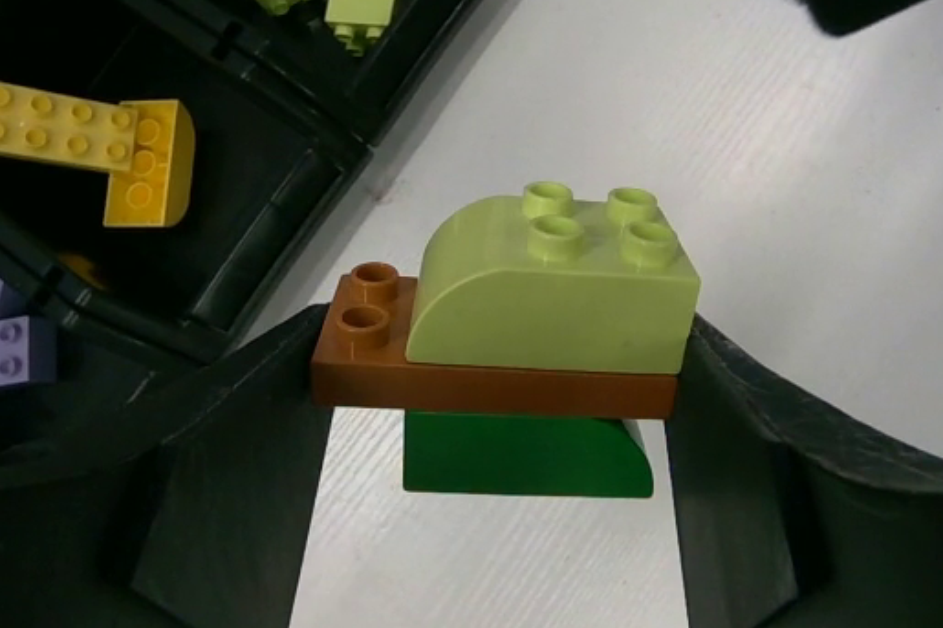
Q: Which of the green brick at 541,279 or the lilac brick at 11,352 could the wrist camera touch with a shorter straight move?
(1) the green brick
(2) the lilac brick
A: 1
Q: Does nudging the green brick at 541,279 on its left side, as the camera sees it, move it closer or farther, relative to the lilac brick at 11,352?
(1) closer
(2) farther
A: 2
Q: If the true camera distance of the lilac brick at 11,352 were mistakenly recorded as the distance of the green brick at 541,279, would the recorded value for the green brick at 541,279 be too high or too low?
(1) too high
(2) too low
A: 1
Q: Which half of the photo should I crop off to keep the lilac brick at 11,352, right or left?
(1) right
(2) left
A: 1
